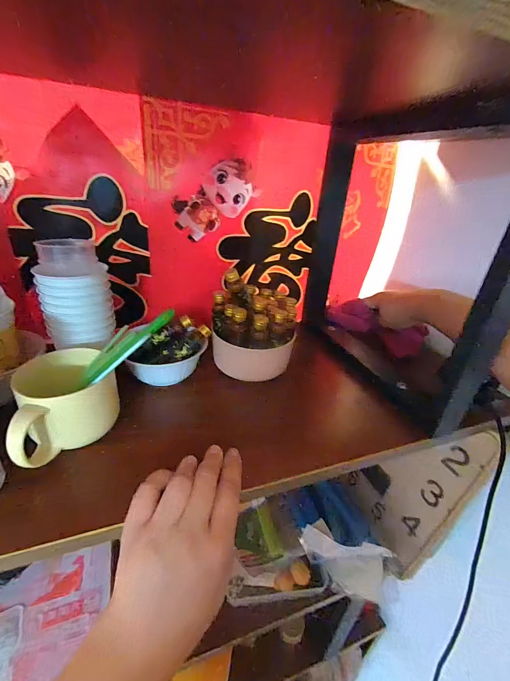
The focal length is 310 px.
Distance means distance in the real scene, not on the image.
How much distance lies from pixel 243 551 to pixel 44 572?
28.6 cm

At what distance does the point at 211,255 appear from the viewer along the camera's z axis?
17.22 inches

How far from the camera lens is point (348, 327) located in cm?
50.4

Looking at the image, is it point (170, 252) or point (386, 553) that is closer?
point (170, 252)

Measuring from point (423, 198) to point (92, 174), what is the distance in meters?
0.472

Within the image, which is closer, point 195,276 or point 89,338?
point 89,338

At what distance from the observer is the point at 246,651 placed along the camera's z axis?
0.592m

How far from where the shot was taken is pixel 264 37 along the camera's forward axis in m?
0.353

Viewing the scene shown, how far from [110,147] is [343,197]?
31.3 centimetres

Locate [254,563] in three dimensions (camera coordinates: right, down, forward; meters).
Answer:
(-0.001, 0.335, 0.461)

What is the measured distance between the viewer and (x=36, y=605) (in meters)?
0.406

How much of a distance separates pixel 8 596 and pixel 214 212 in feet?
1.924

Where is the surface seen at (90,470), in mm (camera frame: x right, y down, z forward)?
(-152, 120, 283)

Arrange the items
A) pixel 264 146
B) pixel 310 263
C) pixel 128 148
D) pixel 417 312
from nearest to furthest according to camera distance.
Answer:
pixel 128 148, pixel 264 146, pixel 417 312, pixel 310 263

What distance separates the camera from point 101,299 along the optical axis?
32.6 centimetres

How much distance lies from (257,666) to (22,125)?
90.7 cm

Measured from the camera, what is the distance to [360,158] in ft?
1.493

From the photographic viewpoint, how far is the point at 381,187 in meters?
0.497

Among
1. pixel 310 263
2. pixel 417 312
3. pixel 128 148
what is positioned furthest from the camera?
pixel 310 263

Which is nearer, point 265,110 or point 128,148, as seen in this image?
point 128,148

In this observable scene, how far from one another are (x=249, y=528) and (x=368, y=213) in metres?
0.555

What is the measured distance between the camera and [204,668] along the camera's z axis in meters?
0.494

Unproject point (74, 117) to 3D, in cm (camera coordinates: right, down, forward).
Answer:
(-19.3, -23.8, 32.7)
